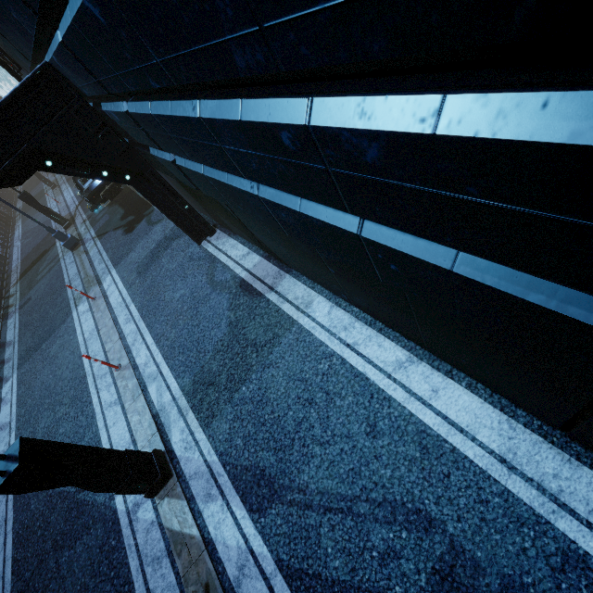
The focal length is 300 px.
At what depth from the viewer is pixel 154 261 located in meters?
10.2

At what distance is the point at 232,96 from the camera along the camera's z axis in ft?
7.14

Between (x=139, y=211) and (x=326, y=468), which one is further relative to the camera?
(x=139, y=211)

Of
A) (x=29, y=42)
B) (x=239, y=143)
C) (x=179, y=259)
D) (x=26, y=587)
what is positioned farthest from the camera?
(x=179, y=259)

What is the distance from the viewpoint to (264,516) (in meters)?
4.46

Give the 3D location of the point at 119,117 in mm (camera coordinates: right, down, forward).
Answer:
(-3142, -3175, 5250)

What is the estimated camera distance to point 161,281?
366 inches

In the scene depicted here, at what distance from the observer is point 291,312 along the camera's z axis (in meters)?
6.20

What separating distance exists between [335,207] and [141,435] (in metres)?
6.67

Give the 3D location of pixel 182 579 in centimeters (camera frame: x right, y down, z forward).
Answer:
(-175, 433, 453)

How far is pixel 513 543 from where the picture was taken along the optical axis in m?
3.17

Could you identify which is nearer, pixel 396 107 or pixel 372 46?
pixel 372 46

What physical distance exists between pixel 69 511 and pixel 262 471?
484cm

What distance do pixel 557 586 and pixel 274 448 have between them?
11.6 feet

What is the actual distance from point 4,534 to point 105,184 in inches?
466

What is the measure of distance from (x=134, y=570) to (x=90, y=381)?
5103mm

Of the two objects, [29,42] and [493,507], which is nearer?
[493,507]

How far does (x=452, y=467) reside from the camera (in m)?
3.72

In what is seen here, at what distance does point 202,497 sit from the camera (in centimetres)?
509

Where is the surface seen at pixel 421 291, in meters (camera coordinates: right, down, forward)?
(0.98, -0.04, 2.34)

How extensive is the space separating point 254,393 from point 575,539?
4521 mm

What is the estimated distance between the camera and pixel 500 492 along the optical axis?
341 centimetres

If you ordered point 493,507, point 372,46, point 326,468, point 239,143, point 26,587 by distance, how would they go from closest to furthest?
point 372,46 → point 239,143 → point 493,507 → point 326,468 → point 26,587
